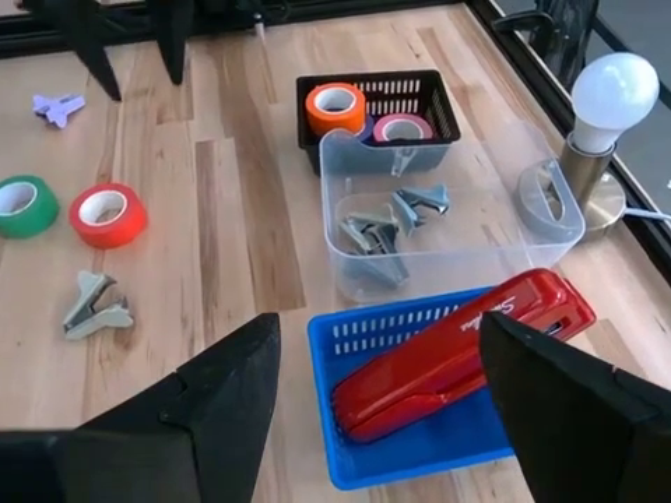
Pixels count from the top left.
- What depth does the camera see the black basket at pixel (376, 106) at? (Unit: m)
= 0.514
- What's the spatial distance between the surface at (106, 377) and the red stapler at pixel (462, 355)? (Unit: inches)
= 10.9
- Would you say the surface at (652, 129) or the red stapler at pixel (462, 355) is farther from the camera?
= surface at (652, 129)
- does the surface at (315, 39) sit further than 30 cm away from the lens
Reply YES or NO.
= YES
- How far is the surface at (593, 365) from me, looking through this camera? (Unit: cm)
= 7.6
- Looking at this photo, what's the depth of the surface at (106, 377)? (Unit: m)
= 0.362
